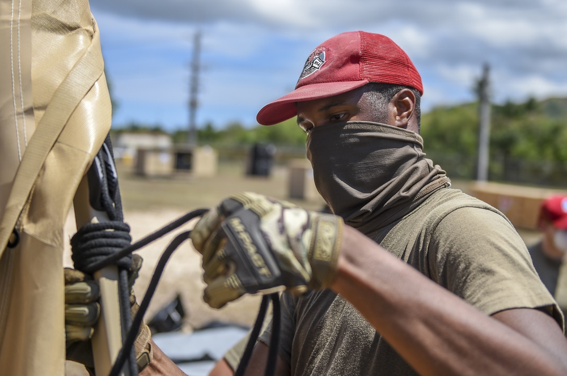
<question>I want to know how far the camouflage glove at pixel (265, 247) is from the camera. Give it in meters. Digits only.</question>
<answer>0.988</answer>
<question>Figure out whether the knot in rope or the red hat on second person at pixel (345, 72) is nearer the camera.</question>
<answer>knot in rope</answer>
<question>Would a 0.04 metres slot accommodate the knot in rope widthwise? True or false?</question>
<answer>false</answer>
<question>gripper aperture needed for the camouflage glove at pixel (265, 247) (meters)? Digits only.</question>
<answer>0.111</answer>
